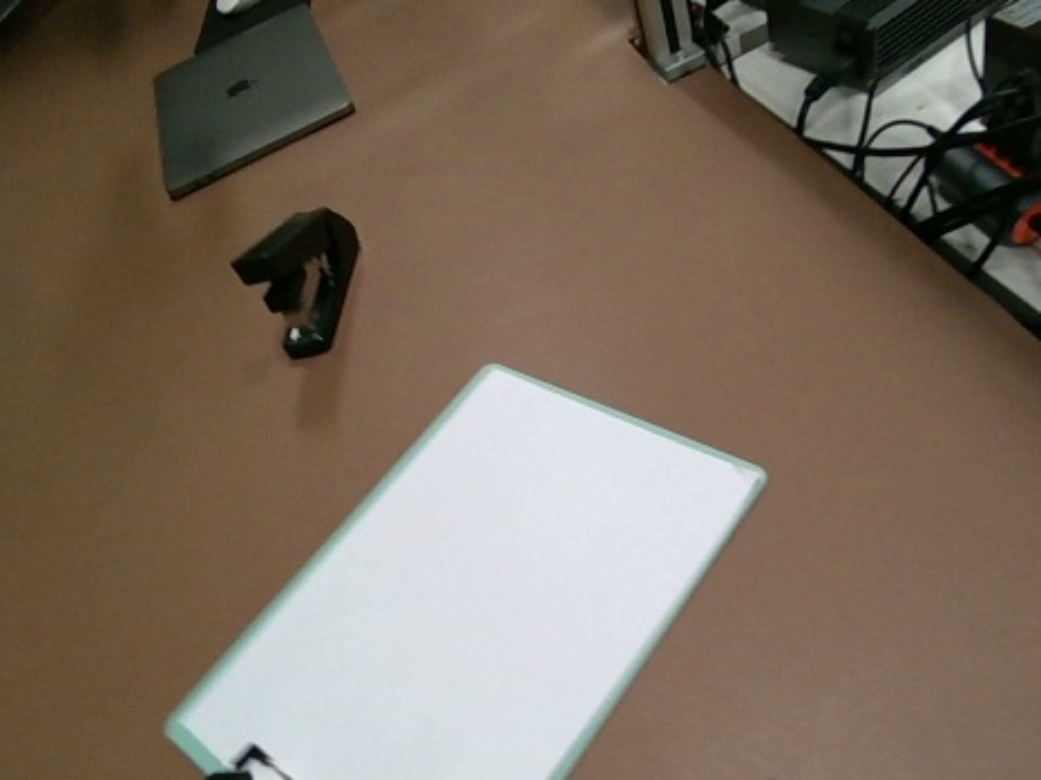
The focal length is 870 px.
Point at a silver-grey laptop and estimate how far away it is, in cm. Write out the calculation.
Location: (264, 88)
Endpoints: (159, 140), (329, 55)
Size in pixels = √((329 − 159)² + (140 − 55)²) = 190 px
Actual size ≈ 21.2 cm
Distance from the camera = focal length × actual size ÷ size in pixels = 870 × 21.2 ÷ 190 = 97.1 cm
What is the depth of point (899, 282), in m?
0.549
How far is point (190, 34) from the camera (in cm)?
116.5
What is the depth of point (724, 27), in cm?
78.3
